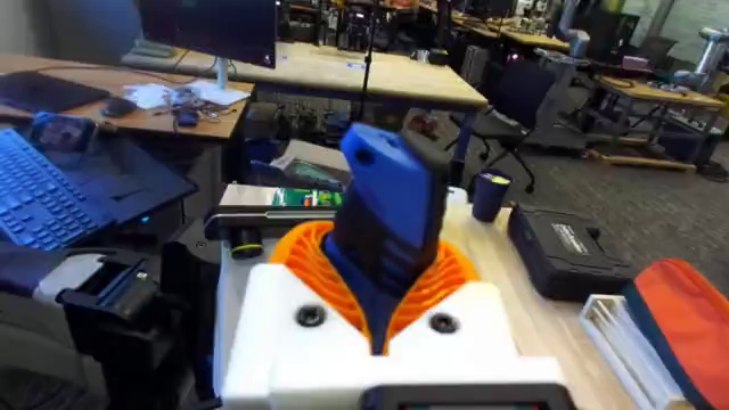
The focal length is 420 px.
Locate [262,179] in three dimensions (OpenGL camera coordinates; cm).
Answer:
(-28.9, 5.4, -112.8)

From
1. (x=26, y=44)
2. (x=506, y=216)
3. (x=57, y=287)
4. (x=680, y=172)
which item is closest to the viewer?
(x=57, y=287)

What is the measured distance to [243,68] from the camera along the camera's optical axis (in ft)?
6.236

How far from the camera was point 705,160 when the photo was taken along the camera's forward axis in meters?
3.933

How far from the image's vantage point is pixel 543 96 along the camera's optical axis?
2.569m

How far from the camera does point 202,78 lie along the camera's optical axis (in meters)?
1.691

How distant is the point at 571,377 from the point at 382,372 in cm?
58.6

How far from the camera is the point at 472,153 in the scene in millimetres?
3328

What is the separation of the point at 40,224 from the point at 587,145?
4.068m

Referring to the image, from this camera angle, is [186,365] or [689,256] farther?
[689,256]

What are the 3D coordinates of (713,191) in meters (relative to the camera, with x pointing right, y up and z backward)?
(2.858, 0.062, -3.459)

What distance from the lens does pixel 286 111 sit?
3242mm

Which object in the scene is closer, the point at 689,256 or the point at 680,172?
the point at 689,256

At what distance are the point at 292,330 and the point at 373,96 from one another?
2.087 metres

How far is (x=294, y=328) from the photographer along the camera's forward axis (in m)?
0.108

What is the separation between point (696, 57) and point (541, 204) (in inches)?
115.70

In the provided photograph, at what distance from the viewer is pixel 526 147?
3663 millimetres

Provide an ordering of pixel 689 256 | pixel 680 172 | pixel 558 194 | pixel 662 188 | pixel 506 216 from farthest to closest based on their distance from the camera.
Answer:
1. pixel 680 172
2. pixel 662 188
3. pixel 558 194
4. pixel 689 256
5. pixel 506 216

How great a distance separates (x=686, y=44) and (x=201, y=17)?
15.834ft

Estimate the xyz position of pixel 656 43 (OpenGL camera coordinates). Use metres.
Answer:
(2.939, 1.594, -4.262)

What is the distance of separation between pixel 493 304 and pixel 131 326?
0.304 meters

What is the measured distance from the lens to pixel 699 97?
3.714m
